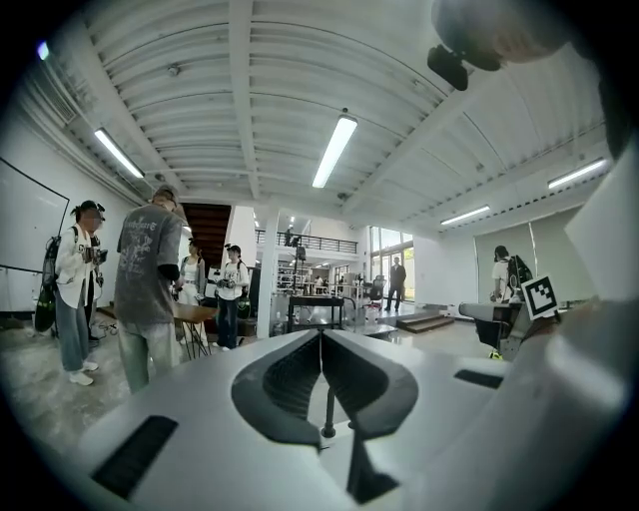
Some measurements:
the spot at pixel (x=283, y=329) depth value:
268 cm.
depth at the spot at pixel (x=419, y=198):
270 cm.
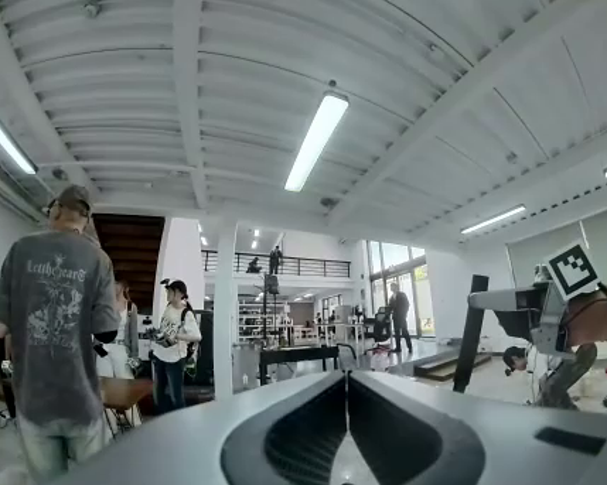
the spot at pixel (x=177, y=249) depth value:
329 cm.
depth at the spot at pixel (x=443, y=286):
486 cm.
